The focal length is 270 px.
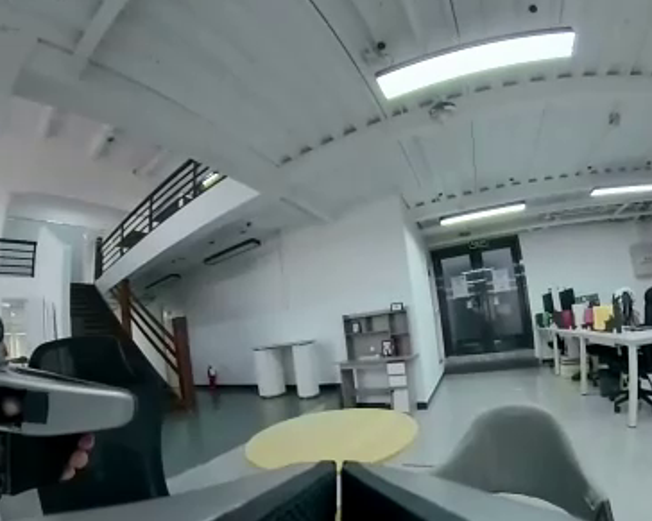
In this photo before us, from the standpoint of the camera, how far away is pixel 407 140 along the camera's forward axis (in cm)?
261.6

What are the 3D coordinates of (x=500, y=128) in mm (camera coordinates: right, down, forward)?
(1639, -1382, 2342)

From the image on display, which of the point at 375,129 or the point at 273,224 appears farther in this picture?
the point at 273,224

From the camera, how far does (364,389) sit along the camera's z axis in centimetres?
315.5

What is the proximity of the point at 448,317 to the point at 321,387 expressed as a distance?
2.803 metres

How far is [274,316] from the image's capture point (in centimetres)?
413.3

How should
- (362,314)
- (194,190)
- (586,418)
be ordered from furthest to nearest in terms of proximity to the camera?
1. (194,190)
2. (362,314)
3. (586,418)

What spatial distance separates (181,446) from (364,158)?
126.07 inches

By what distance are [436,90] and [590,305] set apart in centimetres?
269.6

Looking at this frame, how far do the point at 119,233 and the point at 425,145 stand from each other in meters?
6.453

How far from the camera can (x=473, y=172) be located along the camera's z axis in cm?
318.3

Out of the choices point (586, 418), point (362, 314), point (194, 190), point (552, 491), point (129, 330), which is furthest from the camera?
point (129, 330)

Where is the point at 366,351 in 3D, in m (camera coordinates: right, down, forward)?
(0.517, 1.159, 3.294)

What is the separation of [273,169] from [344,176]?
820 millimetres

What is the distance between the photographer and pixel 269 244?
14.542ft

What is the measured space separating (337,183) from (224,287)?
281.7 cm

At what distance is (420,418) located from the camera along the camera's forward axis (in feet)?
8.086

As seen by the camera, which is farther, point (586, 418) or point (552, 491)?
point (586, 418)

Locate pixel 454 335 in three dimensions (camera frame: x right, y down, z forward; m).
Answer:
(2.419, 1.334, 4.607)

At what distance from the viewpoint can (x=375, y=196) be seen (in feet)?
12.018

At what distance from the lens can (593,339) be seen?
1.822 metres

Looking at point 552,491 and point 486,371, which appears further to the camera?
point 486,371

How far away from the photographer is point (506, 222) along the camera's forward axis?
4.131 meters
